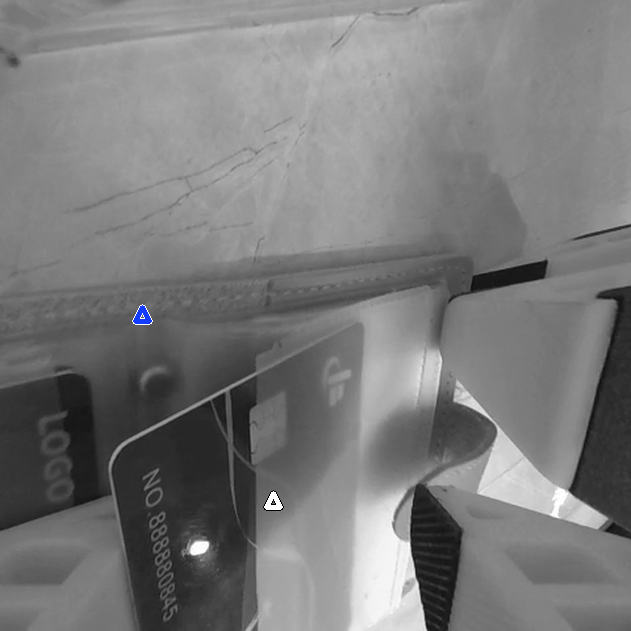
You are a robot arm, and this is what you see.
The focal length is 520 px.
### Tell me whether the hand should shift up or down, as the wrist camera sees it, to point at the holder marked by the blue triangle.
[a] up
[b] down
a

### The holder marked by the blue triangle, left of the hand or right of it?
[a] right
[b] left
b

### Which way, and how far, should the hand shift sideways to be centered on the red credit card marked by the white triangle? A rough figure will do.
left: 4 millimeters

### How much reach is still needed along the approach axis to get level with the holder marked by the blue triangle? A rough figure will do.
9 millimeters

